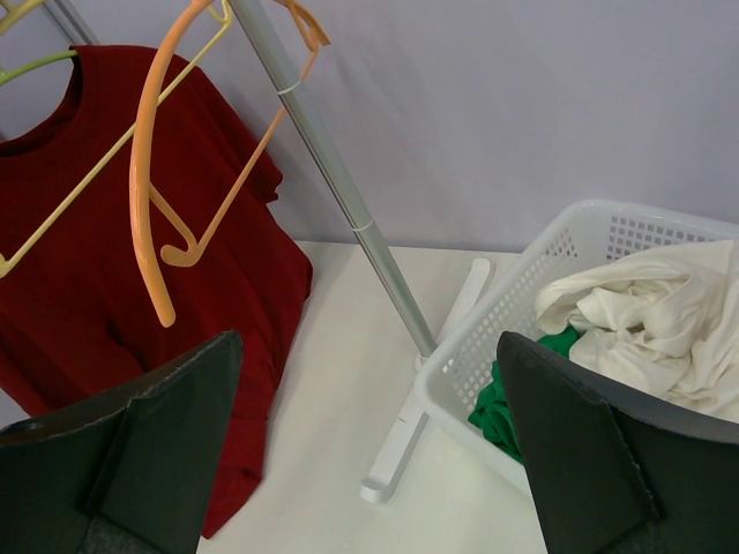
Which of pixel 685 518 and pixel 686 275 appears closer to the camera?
pixel 685 518

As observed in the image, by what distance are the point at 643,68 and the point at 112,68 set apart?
23.44 inches

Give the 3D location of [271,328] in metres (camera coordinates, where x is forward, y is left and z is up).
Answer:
(0.688, 0.155, -0.071)

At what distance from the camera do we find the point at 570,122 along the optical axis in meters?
0.508

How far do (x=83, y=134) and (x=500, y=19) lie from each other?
485 mm

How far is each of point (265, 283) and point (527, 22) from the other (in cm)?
48.9

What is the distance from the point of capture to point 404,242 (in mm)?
799

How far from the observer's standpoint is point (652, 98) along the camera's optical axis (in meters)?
0.453

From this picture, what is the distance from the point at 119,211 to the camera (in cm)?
56.0

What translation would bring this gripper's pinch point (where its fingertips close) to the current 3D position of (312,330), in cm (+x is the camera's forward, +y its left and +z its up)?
(58.0, 9.8, -5.9)

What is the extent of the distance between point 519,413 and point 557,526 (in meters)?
0.032

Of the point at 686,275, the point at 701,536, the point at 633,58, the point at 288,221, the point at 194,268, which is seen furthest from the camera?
the point at 288,221

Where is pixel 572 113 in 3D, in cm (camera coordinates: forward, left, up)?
(49.9, -22.0, 18.7)

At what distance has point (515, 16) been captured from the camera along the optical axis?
45.0 centimetres

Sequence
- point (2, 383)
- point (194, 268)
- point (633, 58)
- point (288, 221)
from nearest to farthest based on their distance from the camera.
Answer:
point (633, 58)
point (2, 383)
point (194, 268)
point (288, 221)

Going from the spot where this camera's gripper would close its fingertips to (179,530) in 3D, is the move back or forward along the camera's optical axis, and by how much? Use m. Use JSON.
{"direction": "back", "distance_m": 0.048}

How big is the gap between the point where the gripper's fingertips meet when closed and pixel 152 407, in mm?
74

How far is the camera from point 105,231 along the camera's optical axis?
0.554 meters

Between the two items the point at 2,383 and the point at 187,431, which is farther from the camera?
the point at 2,383

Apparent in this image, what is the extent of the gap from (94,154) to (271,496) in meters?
0.468

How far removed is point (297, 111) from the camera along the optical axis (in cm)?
35.3

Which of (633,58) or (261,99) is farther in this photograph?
(261,99)

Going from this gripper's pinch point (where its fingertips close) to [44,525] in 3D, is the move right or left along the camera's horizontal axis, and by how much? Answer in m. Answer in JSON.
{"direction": "left", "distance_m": 0.044}

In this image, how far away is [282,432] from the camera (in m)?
0.615

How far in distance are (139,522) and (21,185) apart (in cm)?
55.0

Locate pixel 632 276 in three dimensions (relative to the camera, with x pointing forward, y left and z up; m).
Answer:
(0.442, -0.254, 0.005)

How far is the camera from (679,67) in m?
0.424
